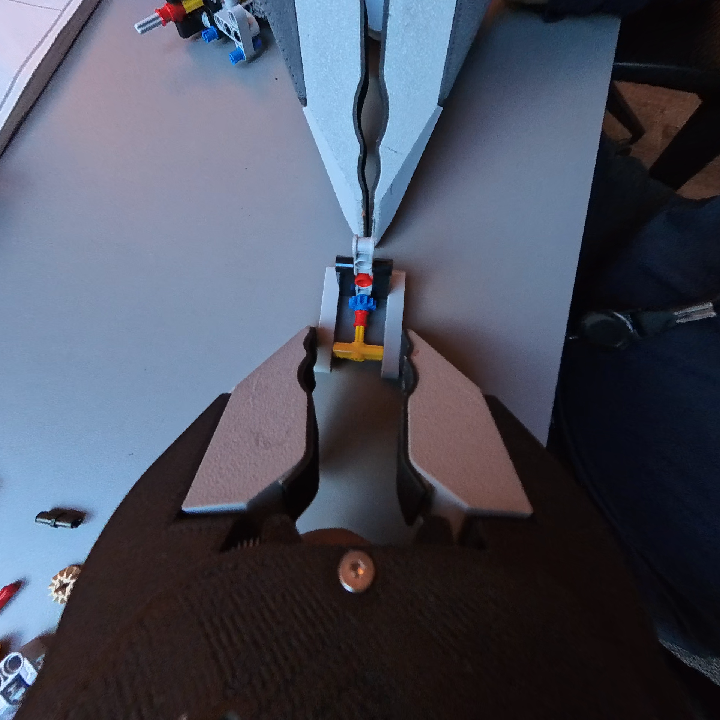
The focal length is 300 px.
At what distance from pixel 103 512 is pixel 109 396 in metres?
0.052

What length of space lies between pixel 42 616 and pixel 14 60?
0.303 m

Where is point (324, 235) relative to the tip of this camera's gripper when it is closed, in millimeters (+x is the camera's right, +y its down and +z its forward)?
(-20, -55, 17)

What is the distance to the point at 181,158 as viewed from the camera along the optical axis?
0.178 metres

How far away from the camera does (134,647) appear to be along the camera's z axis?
42 millimetres

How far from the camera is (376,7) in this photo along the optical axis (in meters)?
0.124

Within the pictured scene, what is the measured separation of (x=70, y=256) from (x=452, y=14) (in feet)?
0.681

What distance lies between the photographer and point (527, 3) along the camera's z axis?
0.213m

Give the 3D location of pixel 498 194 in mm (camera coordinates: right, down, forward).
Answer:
(82, -98, 178)

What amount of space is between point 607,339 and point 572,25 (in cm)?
22.3

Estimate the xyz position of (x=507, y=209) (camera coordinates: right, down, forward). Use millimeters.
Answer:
(86, -88, 176)

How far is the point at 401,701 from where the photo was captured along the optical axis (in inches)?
1.49

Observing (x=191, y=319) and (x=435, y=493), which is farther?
(x=191, y=319)

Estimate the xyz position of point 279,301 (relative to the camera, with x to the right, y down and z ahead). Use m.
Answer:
(-0.043, -0.031, 0.159)

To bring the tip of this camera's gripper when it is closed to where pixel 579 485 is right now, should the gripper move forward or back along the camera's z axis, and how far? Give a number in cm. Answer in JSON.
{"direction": "forward", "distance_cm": 9.0}

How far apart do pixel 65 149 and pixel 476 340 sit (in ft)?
0.851

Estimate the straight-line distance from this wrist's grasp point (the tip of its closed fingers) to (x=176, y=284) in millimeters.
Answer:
100

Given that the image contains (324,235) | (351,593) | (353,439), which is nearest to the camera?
(351,593)

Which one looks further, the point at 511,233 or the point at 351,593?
the point at 511,233

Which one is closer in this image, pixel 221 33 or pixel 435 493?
pixel 435 493

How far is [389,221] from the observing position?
6.13 inches

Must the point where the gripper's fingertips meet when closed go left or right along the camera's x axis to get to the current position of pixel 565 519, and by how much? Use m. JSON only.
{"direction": "right", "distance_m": 0.042}

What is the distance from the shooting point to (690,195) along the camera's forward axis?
1.011 metres

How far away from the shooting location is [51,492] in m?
0.134

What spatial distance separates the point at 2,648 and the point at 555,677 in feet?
0.653

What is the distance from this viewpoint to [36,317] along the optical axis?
0.500ft

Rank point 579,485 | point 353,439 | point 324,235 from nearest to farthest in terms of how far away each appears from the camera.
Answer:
point 353,439, point 324,235, point 579,485
